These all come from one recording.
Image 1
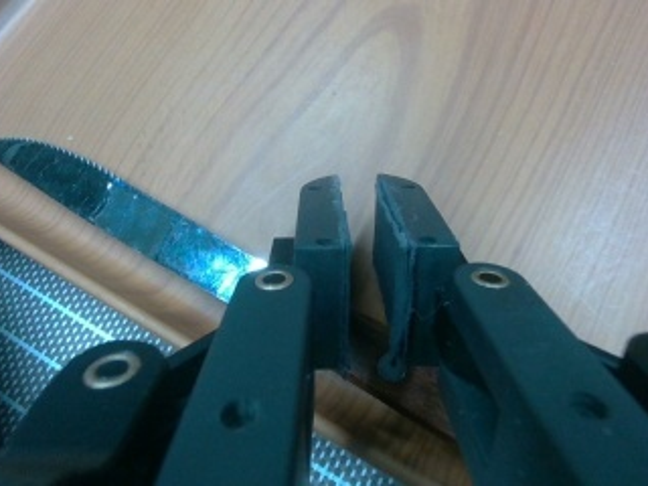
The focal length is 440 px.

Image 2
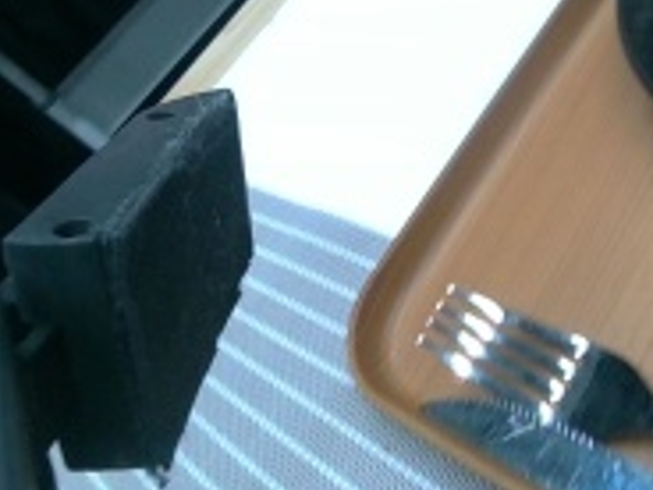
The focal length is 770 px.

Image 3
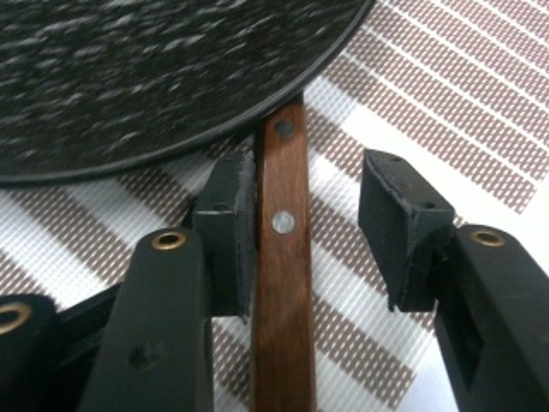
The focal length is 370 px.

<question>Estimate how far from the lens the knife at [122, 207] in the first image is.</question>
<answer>4.9 in</answer>
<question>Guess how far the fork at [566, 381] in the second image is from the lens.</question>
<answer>7.6 in</answer>
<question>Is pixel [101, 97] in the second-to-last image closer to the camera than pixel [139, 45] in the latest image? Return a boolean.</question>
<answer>false</answer>
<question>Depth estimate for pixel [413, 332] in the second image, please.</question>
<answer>9.4 in</answer>
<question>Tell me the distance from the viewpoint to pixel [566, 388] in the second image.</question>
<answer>7.5 in</answer>
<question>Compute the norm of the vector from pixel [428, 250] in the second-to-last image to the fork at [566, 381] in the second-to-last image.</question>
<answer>2.9 in</answer>
